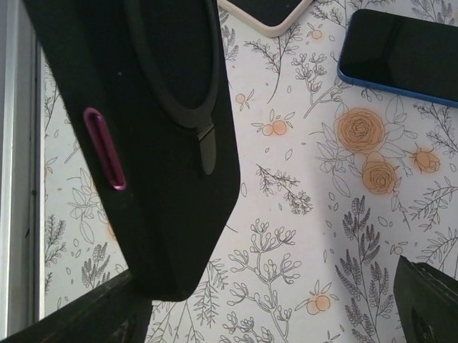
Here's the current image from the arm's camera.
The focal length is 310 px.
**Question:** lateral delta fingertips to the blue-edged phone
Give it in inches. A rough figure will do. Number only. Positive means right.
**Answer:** 5

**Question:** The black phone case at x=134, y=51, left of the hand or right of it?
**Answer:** left

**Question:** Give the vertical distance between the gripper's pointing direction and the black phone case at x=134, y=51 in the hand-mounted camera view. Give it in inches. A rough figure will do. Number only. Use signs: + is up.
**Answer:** 3

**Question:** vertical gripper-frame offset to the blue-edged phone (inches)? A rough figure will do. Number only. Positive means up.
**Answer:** 2

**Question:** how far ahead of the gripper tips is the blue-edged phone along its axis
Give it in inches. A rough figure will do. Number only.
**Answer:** 8

